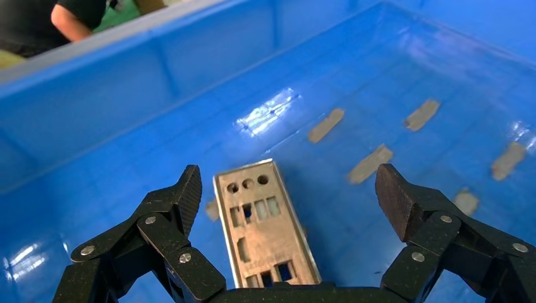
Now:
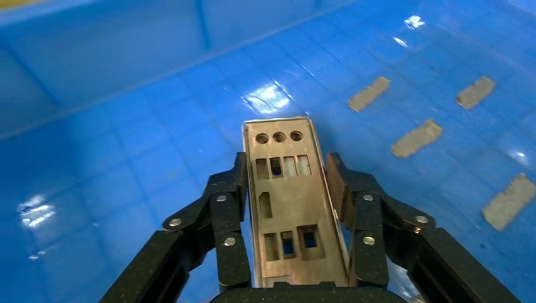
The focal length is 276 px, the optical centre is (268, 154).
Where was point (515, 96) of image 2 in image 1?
[456, 115]
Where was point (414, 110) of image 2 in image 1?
[368, 136]
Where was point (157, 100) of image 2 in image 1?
[131, 150]
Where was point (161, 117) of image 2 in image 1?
[135, 166]
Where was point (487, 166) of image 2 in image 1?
[434, 184]
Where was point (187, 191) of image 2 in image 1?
hidden
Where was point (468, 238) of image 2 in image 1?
hidden
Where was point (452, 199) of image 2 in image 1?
hidden
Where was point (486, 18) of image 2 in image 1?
[429, 43]
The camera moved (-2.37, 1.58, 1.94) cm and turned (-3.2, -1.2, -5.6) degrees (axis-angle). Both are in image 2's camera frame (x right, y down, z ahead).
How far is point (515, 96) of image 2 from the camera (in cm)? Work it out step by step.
Same point in image 1: (456, 115)
Lens distortion: small
Corrected for the turn = (456, 115) rotated by (3.2, 1.2, 5.6) degrees = (470, 118)
Disparity in x = 470 - 515 = -45 px
Pixels from centre = 470 - 268 = 202 px
Depth = (focal length × move right - pixels from centre × move ahead) / disparity = (276 × (-2.37) - 202 × 1.94) / (-45) = (-654.12 - 391.88) / (-45) = -1046 / (-45) = 23.2 cm
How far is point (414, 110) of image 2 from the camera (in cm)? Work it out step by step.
Same point in image 1: (368, 136)
Lens distortion: small
Corrected for the turn = (368, 136) rotated by (3.2, 1.2, 5.6) degrees = (377, 131)
Disparity in x = 377 - 414 = -37 px
Pixels from centre = 377 - 268 = 109 px
Depth = (focal length × move right - pixels from centre × move ahead) / disparity = (276 × (-2.37) - 109 × 1.94) / (-37) = (-654.12 - 211.46) / (-37) = -865.58 / (-37) = 23.4 cm
